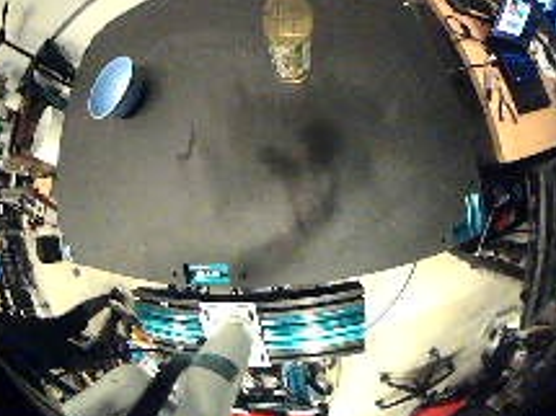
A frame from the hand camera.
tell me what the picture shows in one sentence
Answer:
a fisheye view looking down on a dark grey table with a blue bowl and a clear jar-like container with a yellowish top on it, with cluttered equipment around the edges.
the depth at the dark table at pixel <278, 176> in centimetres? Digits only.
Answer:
32.7
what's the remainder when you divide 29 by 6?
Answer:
it's 5
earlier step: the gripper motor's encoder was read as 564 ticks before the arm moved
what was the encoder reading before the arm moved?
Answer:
the encoder read 564 ticks.
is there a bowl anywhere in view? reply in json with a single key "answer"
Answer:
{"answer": "yes"}
